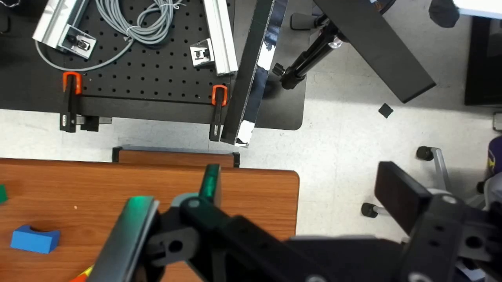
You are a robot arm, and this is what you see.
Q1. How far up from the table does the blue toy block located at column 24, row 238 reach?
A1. As it sits, the blue toy block located at column 24, row 238 is 32 mm tall.

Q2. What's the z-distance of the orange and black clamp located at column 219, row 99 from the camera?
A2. The range from the camera to the orange and black clamp located at column 219, row 99 is 547 mm.

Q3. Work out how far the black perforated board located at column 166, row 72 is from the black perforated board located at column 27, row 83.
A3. The distance separating the black perforated board located at column 166, row 72 and the black perforated board located at column 27, row 83 is roughly 246 mm.

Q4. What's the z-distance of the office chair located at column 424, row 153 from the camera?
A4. The distance from the camera to the office chair located at column 424, row 153 is 1350 mm.

